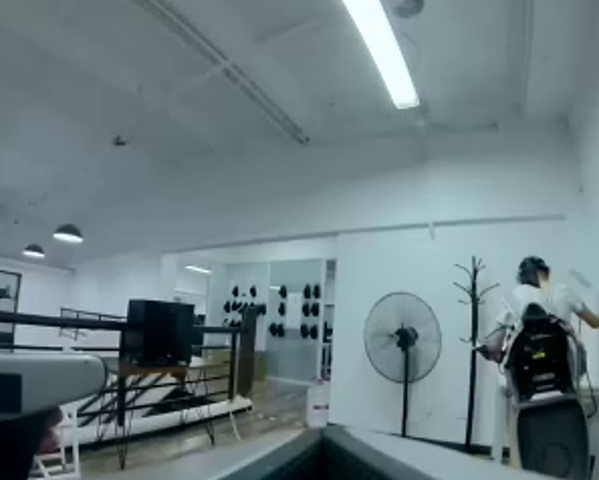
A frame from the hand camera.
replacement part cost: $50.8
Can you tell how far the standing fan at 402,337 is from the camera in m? It's about 2.39 meters away.
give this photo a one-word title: indoors
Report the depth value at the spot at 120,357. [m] That's 2.17 meters.
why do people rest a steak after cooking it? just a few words so it stays juicy
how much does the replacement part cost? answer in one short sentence the replacement part costs $50.8.
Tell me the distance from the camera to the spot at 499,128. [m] The depth is 2.61 meters.
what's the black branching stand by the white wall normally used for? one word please hanging
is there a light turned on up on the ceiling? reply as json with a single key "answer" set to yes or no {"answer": "yes"}
